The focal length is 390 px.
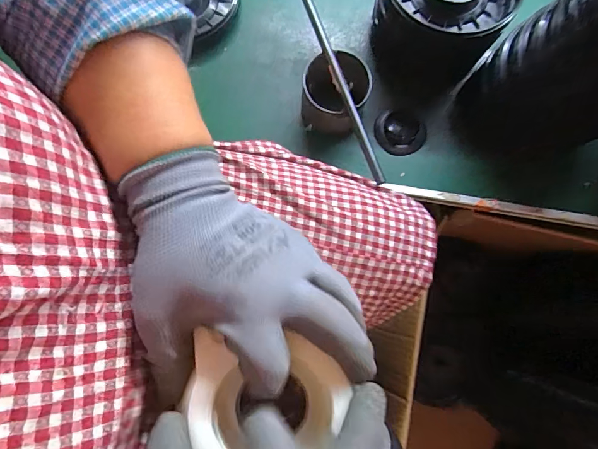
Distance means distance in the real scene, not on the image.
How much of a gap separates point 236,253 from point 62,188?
8.7 centimetres

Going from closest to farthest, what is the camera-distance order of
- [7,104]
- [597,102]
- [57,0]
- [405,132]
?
1. [7,104]
2. [57,0]
3. [597,102]
4. [405,132]

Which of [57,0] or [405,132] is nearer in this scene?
[57,0]

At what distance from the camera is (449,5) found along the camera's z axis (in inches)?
15.74

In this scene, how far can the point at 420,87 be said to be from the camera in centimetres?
46.8

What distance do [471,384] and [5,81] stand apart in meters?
0.69

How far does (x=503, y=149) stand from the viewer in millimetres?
437

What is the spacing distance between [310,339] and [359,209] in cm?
18.0

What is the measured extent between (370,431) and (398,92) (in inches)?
15.85

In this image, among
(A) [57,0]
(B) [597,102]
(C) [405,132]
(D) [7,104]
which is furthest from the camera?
(C) [405,132]

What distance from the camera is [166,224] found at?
0.21 metres

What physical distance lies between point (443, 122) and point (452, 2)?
12.6 centimetres

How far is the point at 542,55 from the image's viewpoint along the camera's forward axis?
39.0 cm

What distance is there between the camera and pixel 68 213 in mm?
185

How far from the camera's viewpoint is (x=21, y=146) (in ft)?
0.54

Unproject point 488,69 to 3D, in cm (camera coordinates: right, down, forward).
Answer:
(21.2, -17.3, 43.3)

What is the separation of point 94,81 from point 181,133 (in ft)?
0.17

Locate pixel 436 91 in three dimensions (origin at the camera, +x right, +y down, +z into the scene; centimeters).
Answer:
(16.6, -16.1, 46.6)

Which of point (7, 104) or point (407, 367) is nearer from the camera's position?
point (7, 104)

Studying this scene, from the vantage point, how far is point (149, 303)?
200 mm

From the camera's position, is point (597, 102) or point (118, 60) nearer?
point (118, 60)

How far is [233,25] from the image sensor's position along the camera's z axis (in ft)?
1.59

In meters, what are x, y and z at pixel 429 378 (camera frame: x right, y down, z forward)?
(0.223, 0.261, 0.657)
